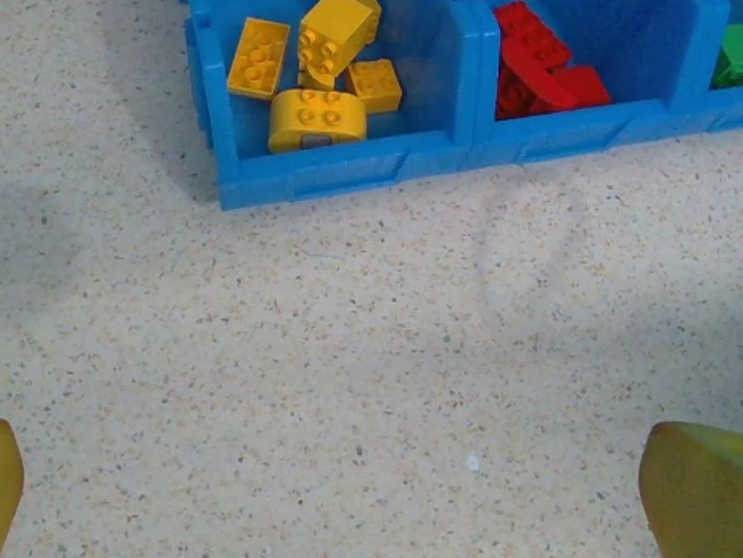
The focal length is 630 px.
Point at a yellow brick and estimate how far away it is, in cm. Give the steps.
Pixel: (373, 81)
Edges: (372, 62), (376, 112)
Apparent span = √((376 − 372)² + (112 − 62)²) = 50 px
True span ≈ 3.5 cm
Depth = focal length × true span / apparent span = 630 × 3.5 / 50 = 44.1 cm
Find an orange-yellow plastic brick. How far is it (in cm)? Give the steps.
Pixel: (256, 73)
Edges: (236, 53), (281, 64)
Apparent span = √((281 − 236)² + (64 − 53)²) = 46 px
True span ≈ 3.3 cm
Depth = focal length × true span / apparent span = 630 × 3.3 / 46 = 45.2 cm
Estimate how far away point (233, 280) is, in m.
0.380
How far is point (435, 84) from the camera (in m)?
0.386
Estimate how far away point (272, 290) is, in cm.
38.0
